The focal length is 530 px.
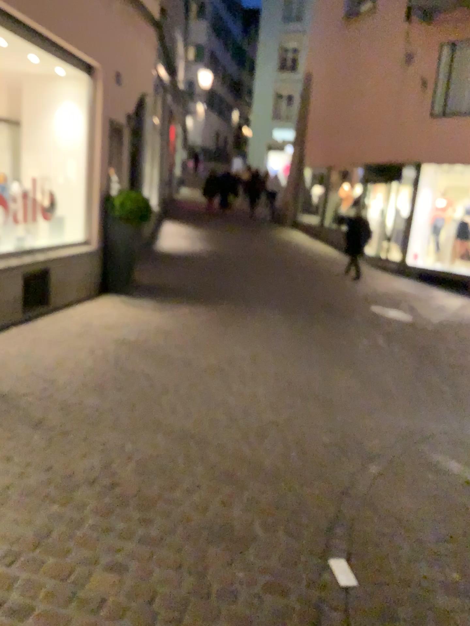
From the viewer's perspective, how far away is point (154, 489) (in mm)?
2551

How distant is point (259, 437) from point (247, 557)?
1343 mm

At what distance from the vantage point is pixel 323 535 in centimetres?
243

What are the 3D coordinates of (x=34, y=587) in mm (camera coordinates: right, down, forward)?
(-680, 956, 1789)

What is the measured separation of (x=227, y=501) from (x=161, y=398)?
4.61 feet

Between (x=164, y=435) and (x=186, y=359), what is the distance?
1738 millimetres

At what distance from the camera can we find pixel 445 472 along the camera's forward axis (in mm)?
3496

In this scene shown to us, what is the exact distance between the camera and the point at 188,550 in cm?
212

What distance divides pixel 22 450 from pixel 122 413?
81 cm

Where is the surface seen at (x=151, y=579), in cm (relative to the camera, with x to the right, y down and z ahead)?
(-30, 99, 191)

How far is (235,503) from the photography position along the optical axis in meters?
2.55

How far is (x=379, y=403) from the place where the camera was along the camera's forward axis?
16.1 feet

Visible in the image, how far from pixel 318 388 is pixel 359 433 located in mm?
915

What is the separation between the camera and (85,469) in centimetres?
261

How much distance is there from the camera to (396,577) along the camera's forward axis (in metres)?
2.17

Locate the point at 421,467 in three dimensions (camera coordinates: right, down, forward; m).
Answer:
(1.25, 1.08, 3.53)

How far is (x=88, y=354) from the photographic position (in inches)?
176
